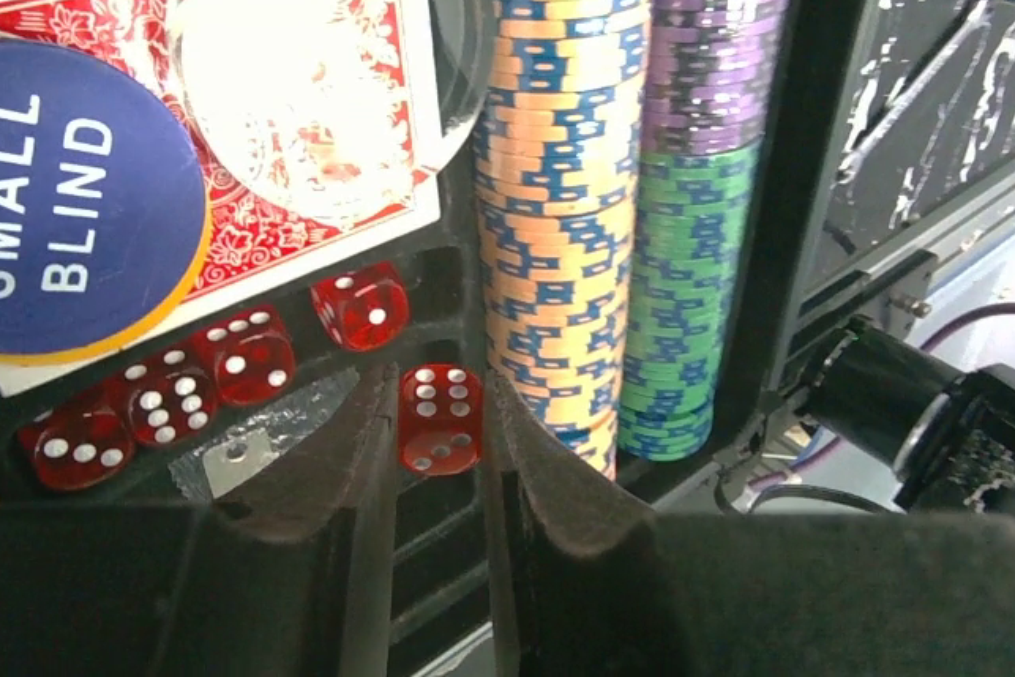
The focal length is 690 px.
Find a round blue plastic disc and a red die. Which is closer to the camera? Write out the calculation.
Round blue plastic disc: pixel (13, 194), depth ≈ 9.5 cm
Red die: pixel (362, 306), depth ≈ 15.4 cm
Compare the depths: 9.5 < 15.4
Closer: round blue plastic disc
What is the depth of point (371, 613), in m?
0.09
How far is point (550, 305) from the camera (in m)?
0.16
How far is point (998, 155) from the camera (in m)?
0.41
